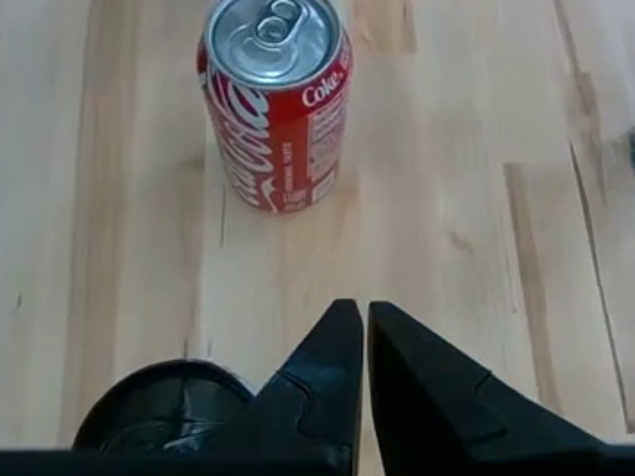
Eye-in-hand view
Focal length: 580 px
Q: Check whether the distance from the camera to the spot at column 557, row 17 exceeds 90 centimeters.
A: no
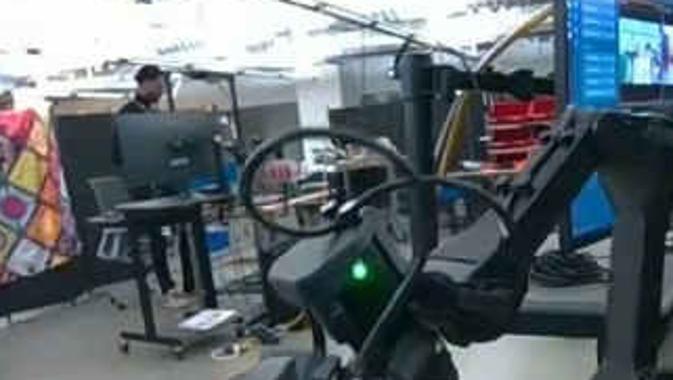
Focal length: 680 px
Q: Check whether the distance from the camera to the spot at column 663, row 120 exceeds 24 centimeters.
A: yes
